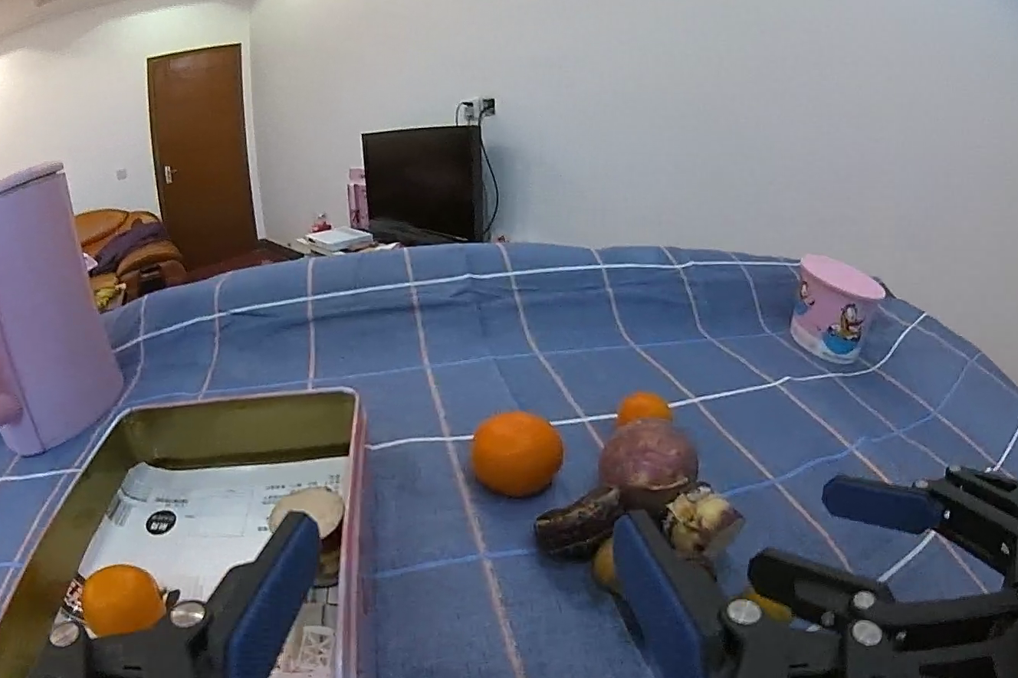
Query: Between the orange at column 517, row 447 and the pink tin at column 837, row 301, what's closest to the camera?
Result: Going with the orange.
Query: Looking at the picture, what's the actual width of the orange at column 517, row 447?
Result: About 4.6 cm.
